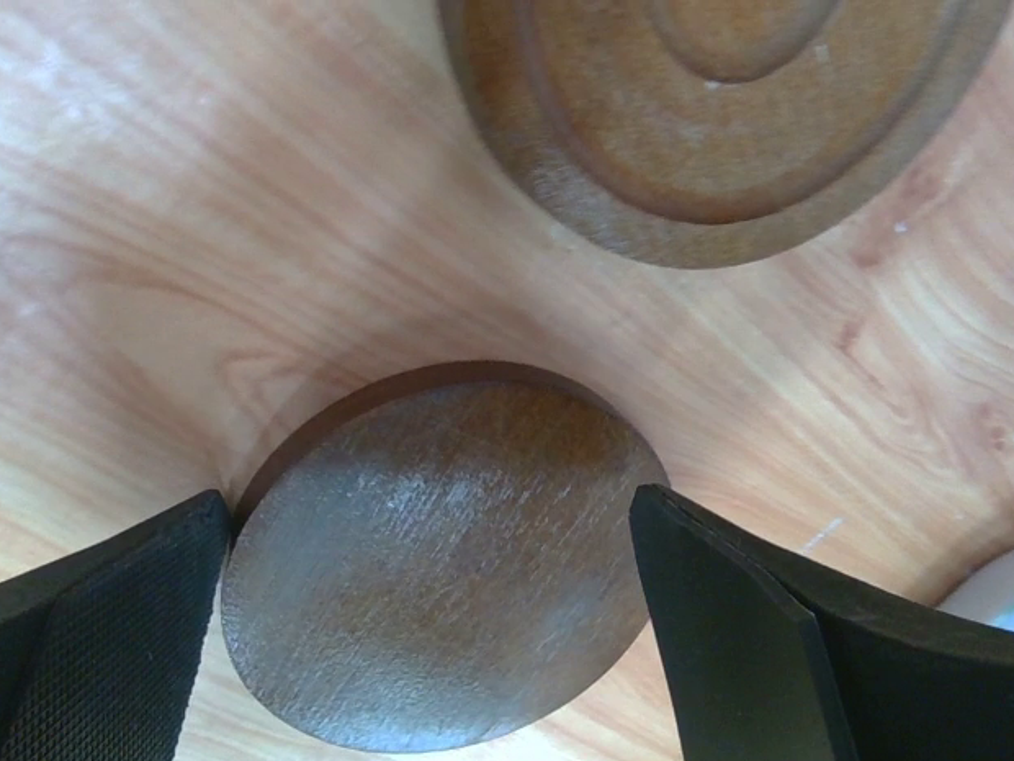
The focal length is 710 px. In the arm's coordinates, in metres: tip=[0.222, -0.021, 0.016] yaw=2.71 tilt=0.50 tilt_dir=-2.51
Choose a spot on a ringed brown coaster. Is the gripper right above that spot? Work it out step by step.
Ringed brown coaster: pixel (434, 606)
Going straight down, the gripper lands at: (425, 486)
Offset right in the picture ≈ 0.003 m
Offset up in the picture ≈ -0.032 m
Picture right, in the arm's axes = (cos(yaw), sin(yaw)) = (cos(2.71), sin(2.71)) = (-0.908, 0.418)
Picture up, in the arm's axes = (-sin(yaw), cos(yaw)) = (-0.418, -0.908)
Move = offset right · picture right + offset up · picture up = 0.003 · (-0.908, 0.418) + (-0.032) · (-0.418, -0.908) = (0.011, 0.030) m
Target = tip + move = (0.222, -0.021) + (0.011, 0.030) = (0.233, 0.009) m
Length of the move = √(0.011² + 0.030²) = 0.032 m
Lined up (within 0.02 m)? 0.032 ≥ 0.02, so no
